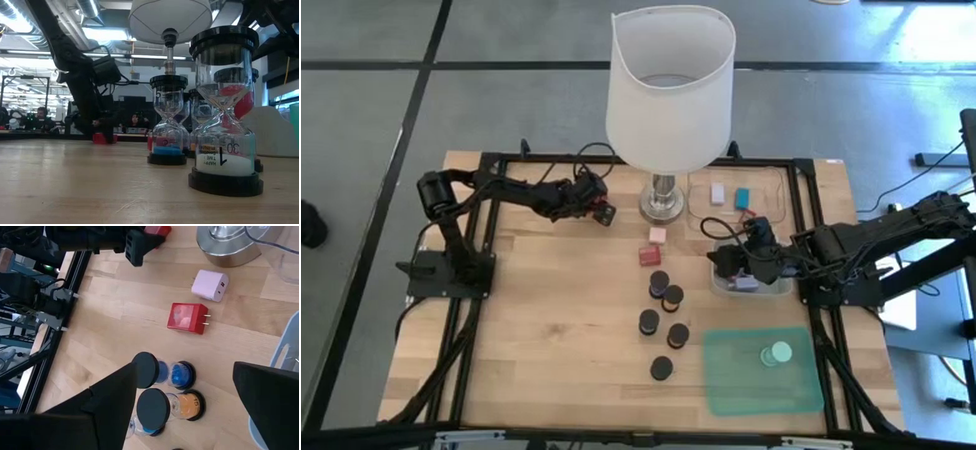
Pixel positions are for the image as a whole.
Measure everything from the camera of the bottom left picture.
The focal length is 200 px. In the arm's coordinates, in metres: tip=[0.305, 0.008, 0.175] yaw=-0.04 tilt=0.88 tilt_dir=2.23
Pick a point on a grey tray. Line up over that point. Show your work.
Grey tray: pixel (294, 353)
Going straight down, the gripper lands at: (270, 384)
Gap right in the image ≈ 0.033 m
Gap up in the image ≈ 0.033 m
Image right, in the arm's axes = (cos(yaw), sin(yaw)) = (cos(-0.04), sin(-0.04)) = (0.999, -0.040)
Image up, in the arm's axes = (-sin(yaw), cos(yaw)) = (0.040, 0.999)
Move = gap right · image right + gap up · image up = 0.033 · (0.999, -0.040) + 0.033 · (0.040, 0.999) = (0.034, 0.032) m
Goal = tip + move = (0.305, 0.008) + (0.034, 0.032) = (0.339, 0.040) m
Distance to move = √(0.034² + 0.032²) = 0.047 m
Lined up before the move (within 0.02 m)? 0.047 ≥ 0.02, so no
